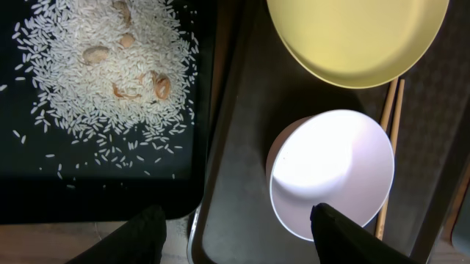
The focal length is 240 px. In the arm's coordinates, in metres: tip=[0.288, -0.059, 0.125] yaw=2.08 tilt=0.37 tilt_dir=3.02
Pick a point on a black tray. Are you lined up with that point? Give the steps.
Black tray: pixel (38, 198)
Spot straight below the gripper: (206, 152)
Error right in the picture ≈ -0.135 m
Error up in the picture ≈ -0.037 m
Picture right, in the arm's axes = (cos(yaw), sin(yaw)) = (cos(2.08), sin(2.08)) = (-0.487, 0.873)
Picture up, in the arm's axes = (-sin(yaw), cos(yaw)) = (-0.873, -0.487)
Move = error right × picture right + error up × picture up = -0.135 × (-0.487, 0.873) + (-0.037) × (-0.873, -0.487) = (0.098, -0.100) m
New position = tip + move = (0.288, -0.059) + (0.098, -0.100) = (0.386, -0.159) m
Length of the move = √(0.098² + (-0.100)²) = 0.140 m
Lined up (within 0.02 m)? 0.140 ≥ 0.02, so no
